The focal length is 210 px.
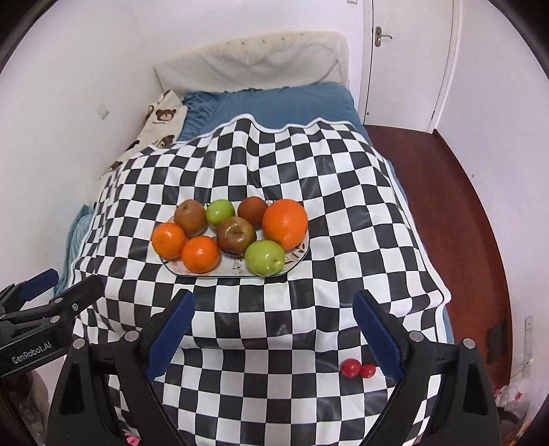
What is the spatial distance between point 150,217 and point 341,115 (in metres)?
1.149

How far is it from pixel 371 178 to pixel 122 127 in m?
1.533

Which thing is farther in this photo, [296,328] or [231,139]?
[231,139]

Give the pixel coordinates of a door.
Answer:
(405, 51)

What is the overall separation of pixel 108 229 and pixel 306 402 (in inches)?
20.10

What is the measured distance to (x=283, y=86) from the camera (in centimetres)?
136.7

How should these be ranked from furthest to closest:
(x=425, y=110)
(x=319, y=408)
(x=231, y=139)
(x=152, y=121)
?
1. (x=425, y=110)
2. (x=152, y=121)
3. (x=231, y=139)
4. (x=319, y=408)

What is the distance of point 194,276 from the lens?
1.080 ft

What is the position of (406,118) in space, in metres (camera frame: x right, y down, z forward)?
(1.320, -1.124, 1.553)

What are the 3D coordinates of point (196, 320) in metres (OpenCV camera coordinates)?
(-0.117, 0.138, 0.297)

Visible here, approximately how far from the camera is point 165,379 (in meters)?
0.286

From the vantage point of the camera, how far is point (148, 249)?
14.27 inches

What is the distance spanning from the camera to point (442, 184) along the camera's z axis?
127.9 centimetres

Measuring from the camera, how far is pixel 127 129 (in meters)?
1.110

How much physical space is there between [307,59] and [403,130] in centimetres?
117.1

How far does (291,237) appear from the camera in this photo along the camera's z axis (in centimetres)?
32.4

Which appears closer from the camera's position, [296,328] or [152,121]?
[296,328]

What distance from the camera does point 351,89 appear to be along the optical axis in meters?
1.422
